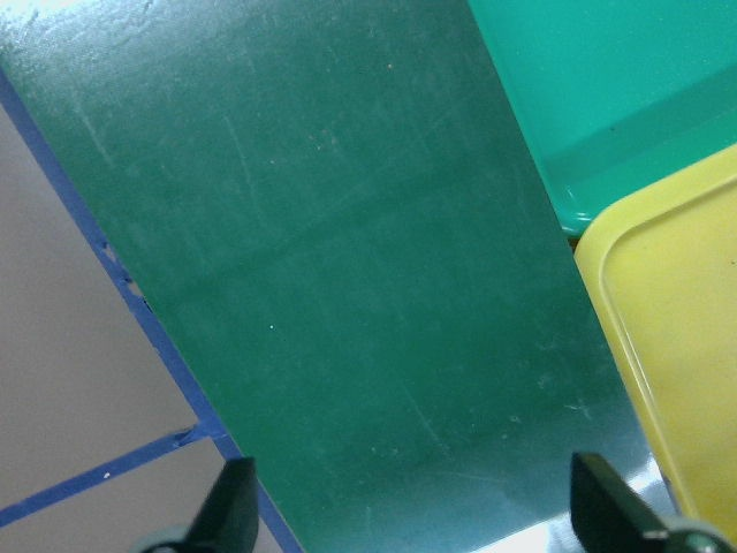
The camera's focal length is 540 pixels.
sideways and up-down gripper shift to the yellow tray at pixel x=656, y=258: Right by 13.2 cm, up by 5.4 cm.
the yellow tray at pixel x=656, y=258 offset from the jaw tips along pointing direction: 11.7 cm.
